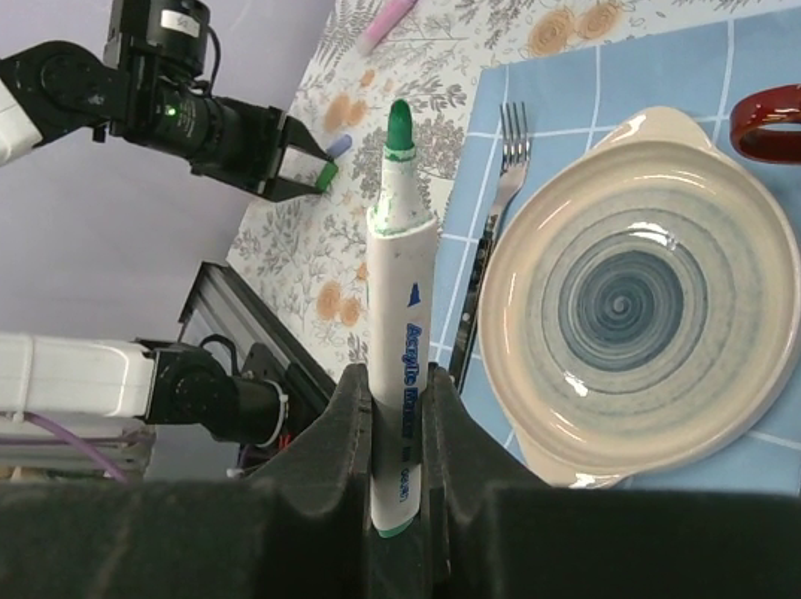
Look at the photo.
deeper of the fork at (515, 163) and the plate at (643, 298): fork
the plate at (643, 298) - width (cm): 18.0
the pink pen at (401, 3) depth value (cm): 58.1
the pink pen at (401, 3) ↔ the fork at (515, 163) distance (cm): 26.6
